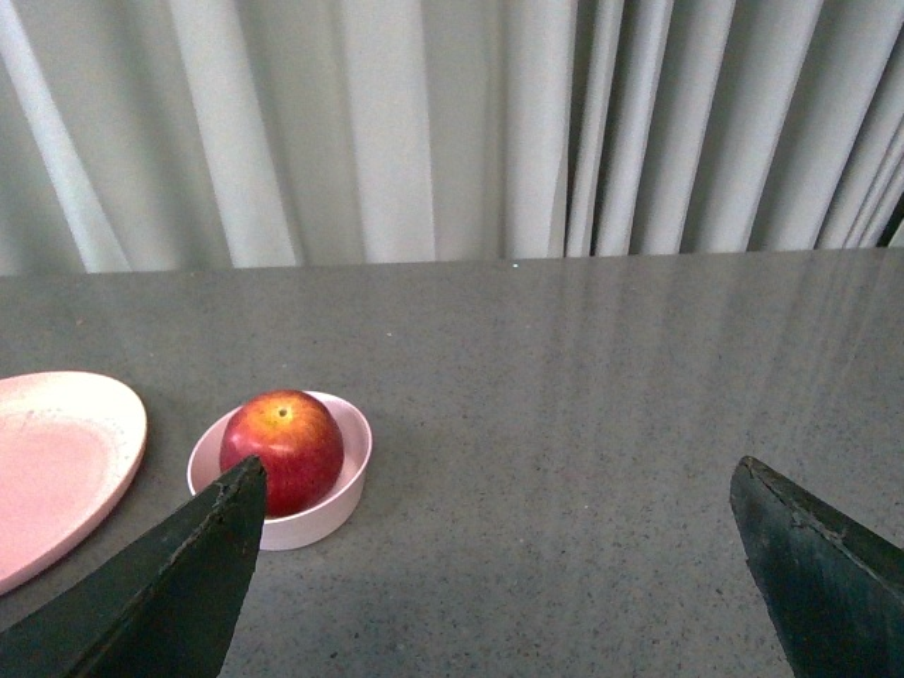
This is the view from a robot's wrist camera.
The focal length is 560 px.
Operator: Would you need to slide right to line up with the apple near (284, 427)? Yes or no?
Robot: No.
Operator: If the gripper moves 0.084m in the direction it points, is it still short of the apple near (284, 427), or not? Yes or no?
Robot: Yes.
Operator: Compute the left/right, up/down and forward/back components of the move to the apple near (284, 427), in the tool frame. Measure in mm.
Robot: 115mm left, 153mm down, 206mm forward.
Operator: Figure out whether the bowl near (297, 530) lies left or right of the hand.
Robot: Left.
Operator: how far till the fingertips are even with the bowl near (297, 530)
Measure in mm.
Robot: 171mm.
